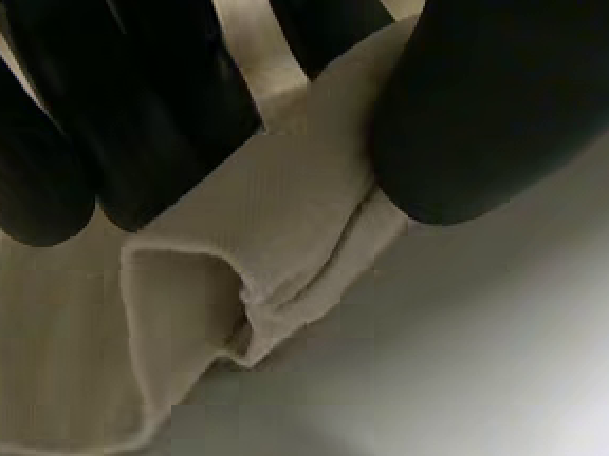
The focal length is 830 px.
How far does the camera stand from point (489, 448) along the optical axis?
0.195 m

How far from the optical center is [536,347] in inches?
8.38

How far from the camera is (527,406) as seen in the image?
0.656ft

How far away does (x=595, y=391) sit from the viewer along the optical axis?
198mm

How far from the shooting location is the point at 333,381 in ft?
0.739
